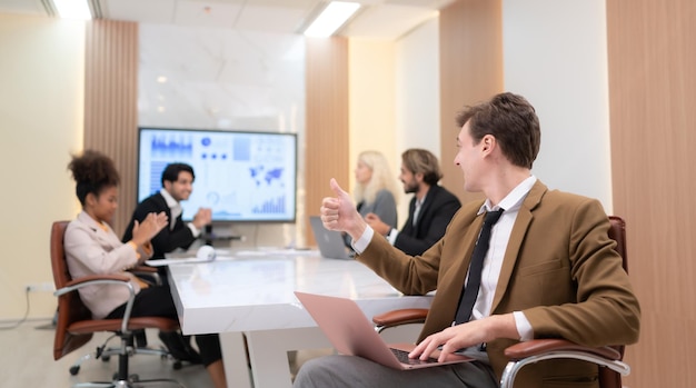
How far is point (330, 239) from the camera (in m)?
3.88
